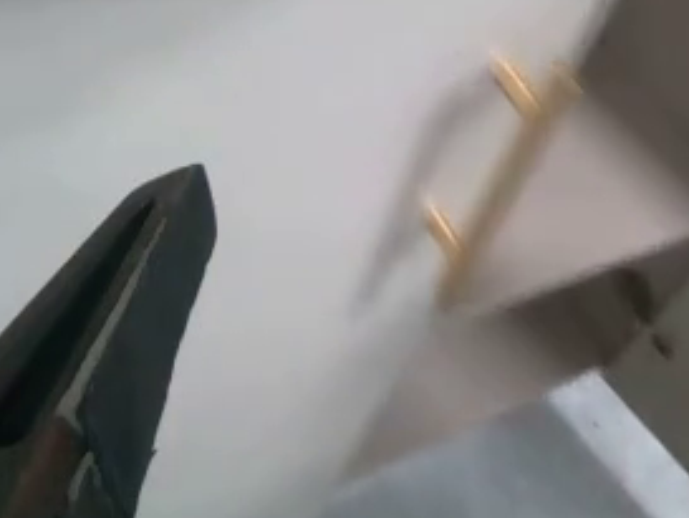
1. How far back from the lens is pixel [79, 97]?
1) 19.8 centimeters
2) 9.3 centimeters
1) 19.8 centimeters
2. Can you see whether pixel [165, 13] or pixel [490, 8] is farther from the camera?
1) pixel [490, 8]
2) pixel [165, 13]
1) pixel [490, 8]
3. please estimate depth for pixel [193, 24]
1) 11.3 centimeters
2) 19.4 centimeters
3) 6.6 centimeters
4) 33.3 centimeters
2) 19.4 centimeters
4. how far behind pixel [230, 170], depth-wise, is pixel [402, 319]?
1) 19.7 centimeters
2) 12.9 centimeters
1) 19.7 centimeters
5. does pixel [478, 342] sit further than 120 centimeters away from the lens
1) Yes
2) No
2) No
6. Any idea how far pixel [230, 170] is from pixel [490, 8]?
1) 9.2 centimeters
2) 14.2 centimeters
1) 9.2 centimeters
